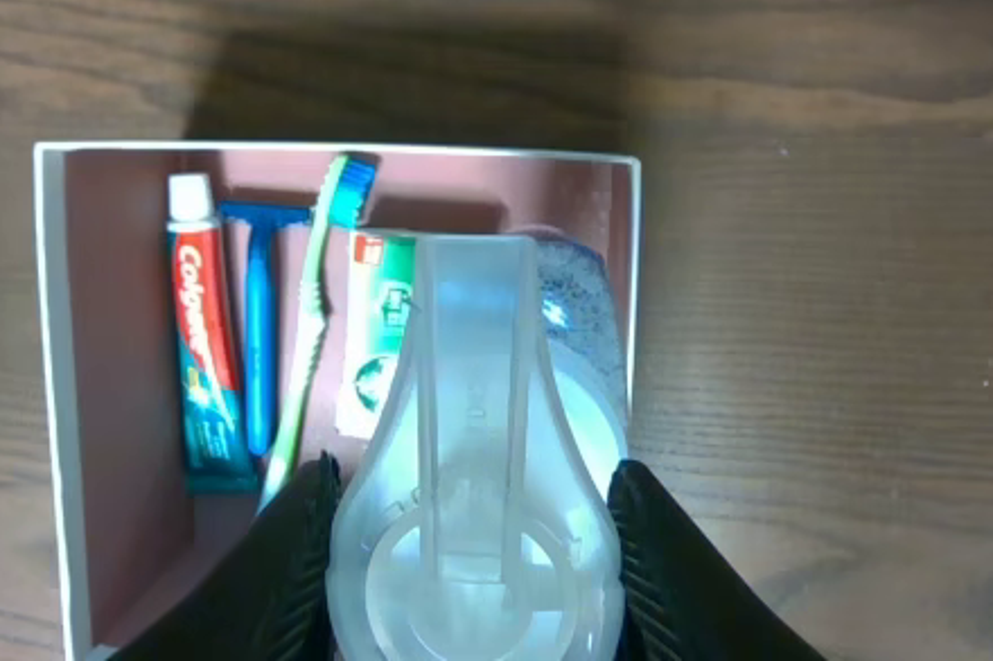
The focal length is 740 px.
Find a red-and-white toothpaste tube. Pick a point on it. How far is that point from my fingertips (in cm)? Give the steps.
Where the fingertips would meet: pixel (474, 520), depth ≈ 9.5 cm
Red-and-white toothpaste tube: pixel (220, 461), depth ≈ 33.0 cm
Forward = object depth − fingertip depth = 33.0 − 9.5 = 23.5 cm
Right of the fingertips ≈ -11.6 cm
Down from the fingertips ≈ 6.0 cm
Straight-line distance = √(forward² + right² + down²) = √(23.5² + (-11.6)² + 6.0²) = 26.9 cm
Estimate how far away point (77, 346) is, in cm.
25.5
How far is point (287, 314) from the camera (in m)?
0.323
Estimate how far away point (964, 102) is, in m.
0.282
